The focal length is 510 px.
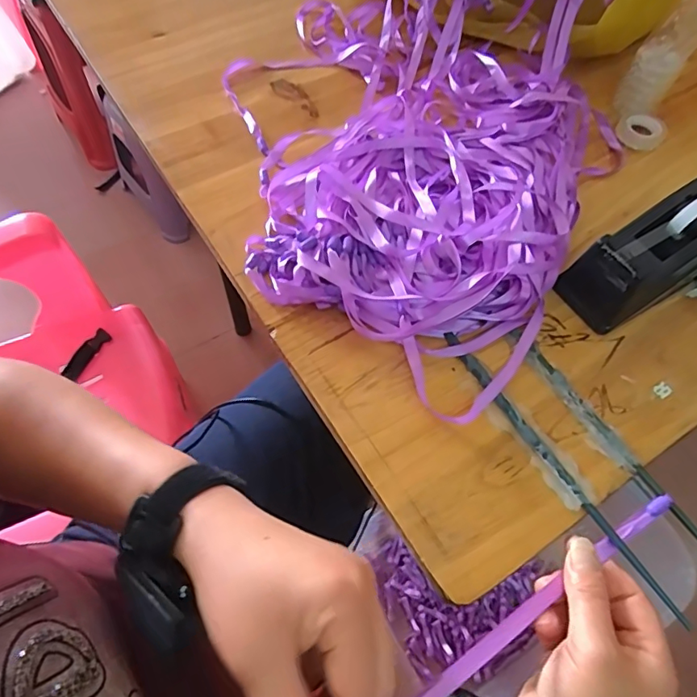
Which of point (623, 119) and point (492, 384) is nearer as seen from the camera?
point (492, 384)

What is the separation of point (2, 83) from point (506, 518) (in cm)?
223.8

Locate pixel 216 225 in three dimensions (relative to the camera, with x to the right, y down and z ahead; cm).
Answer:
(-12.1, -11.3, 46.3)

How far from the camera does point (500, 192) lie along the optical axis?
44.6 centimetres

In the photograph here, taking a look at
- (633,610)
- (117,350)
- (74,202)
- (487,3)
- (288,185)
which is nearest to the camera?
(633,610)

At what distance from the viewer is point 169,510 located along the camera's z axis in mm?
273

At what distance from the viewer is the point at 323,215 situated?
430mm

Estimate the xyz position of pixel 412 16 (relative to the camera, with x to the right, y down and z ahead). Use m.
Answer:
(0.072, -0.377, 0.574)

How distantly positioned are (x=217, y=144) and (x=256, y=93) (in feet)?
0.290

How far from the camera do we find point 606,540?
343 mm

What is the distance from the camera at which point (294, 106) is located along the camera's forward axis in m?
0.541

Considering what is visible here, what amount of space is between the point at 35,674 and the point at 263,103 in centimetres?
51.6

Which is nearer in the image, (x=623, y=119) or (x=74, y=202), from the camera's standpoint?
(x=623, y=119)

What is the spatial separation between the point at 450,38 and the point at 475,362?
14.38 inches

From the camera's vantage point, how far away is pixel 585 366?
1.335 feet

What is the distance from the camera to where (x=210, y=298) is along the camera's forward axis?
132.2 centimetres

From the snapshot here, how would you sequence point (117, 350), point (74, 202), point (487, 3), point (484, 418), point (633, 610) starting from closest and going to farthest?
point (633, 610), point (484, 418), point (487, 3), point (117, 350), point (74, 202)

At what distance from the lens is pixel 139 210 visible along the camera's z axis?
1.441m

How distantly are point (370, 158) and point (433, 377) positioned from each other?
0.228 meters

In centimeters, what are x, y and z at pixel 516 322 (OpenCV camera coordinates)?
(13.3, -2.1, 40.9)

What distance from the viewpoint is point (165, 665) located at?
14.31 inches

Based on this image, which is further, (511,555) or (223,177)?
(223,177)

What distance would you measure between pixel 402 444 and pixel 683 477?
0.994m
